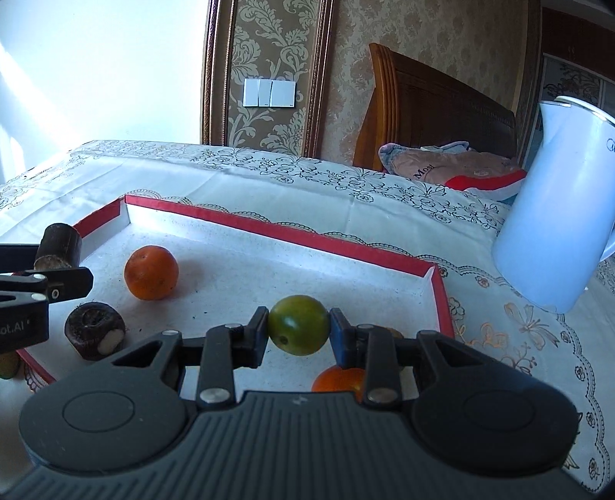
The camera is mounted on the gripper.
**When you look at this picture and think about how far things are from the camera, which would you say is nearer, the spot at <481, 72> or the spot at <394, 404>?**
The spot at <394, 404>

**Please report the distance between the lens and the spot at <141, 29>.**
0.551 metres

**Does the spot at <352, 265> lie beyond 0.46 metres of the camera?**
Nope

**what depth is the spot at <231, 77> at**
0.724 metres

**What's the distance from my viewpoint to the spot at <474, 177>?**
0.960 metres

